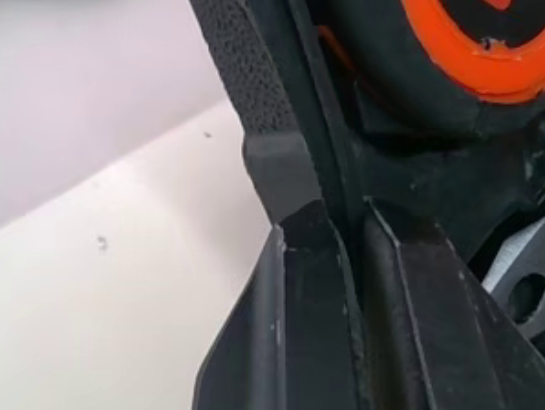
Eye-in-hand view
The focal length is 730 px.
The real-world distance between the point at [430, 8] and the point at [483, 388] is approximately 0.057 m.
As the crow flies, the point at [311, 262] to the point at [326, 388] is 0.019 m.
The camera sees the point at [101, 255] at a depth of 0.220 m.
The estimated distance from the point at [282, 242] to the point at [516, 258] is 0.052 m.
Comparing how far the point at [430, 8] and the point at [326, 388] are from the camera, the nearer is the point at [326, 388].
